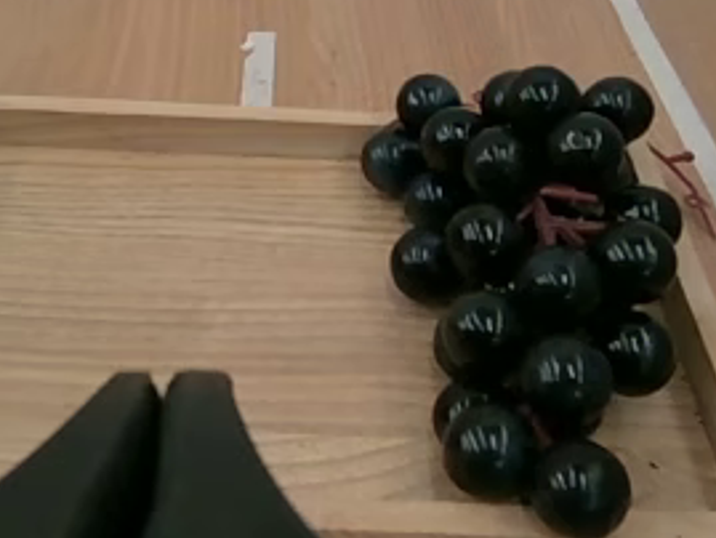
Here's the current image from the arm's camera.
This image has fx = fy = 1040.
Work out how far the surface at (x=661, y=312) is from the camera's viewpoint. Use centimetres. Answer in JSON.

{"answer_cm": 30}

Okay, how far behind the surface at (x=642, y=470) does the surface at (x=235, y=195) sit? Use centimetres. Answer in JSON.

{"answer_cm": 6}

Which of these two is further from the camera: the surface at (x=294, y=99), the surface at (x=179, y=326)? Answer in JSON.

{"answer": "surface at (x=294, y=99)"}

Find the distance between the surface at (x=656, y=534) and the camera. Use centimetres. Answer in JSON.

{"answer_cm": 24}

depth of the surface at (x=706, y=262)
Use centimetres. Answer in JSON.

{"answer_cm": 34}

